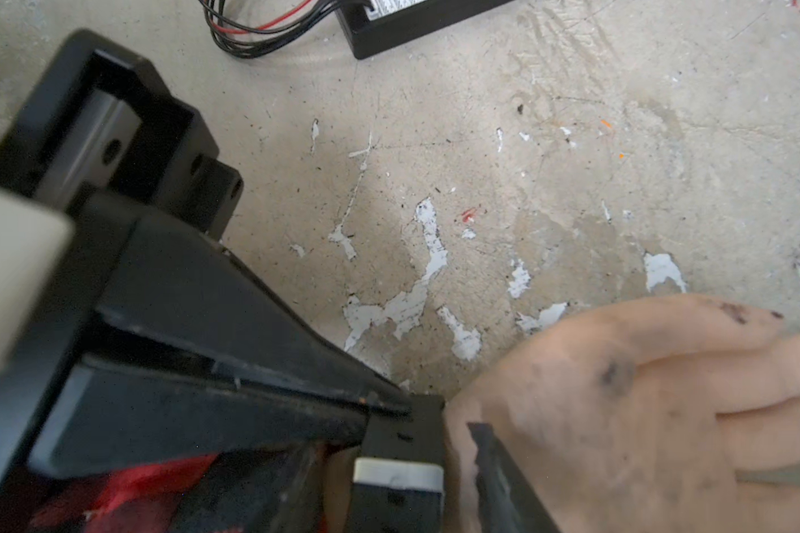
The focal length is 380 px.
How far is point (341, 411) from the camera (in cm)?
9.9
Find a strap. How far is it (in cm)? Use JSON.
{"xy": [399, 511], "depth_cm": 8.6}
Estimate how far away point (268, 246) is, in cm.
17.3
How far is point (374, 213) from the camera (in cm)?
17.6
